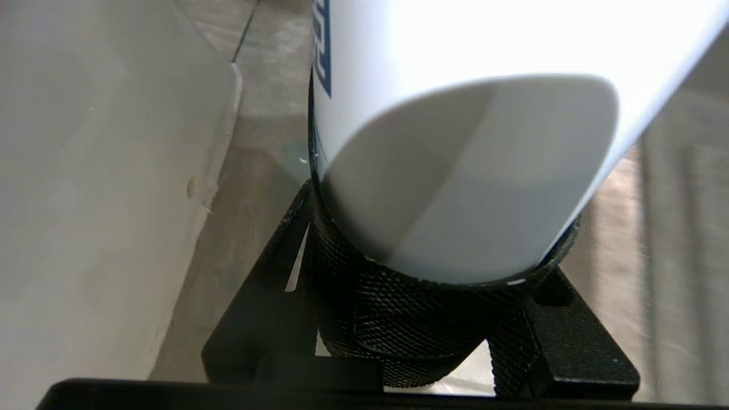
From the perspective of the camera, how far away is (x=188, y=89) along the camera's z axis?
10.29 inches

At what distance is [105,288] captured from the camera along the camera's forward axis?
0.691 feet

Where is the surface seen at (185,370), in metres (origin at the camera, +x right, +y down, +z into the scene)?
(-0.127, 0.118, 0.260)

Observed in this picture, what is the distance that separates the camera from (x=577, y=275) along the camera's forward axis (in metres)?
0.32

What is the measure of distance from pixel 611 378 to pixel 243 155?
302 mm

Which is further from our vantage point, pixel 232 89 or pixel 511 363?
pixel 232 89

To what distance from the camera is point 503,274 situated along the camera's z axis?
0.07 metres

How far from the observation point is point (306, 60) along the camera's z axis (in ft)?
1.17

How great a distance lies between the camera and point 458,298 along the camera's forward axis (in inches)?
2.67

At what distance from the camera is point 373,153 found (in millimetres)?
56

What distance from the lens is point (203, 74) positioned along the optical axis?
27.7 cm

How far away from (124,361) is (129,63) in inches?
7.28

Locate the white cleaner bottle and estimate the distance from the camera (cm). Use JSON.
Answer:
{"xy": [455, 85], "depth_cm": 4.5}

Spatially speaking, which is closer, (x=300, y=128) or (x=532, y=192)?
(x=532, y=192)

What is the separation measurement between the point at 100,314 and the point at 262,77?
9.19 inches

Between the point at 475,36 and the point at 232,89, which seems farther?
the point at 232,89

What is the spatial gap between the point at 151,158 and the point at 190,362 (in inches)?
5.80

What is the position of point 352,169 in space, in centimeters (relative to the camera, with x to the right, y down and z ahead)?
(-0.2, -0.6, 6.0)
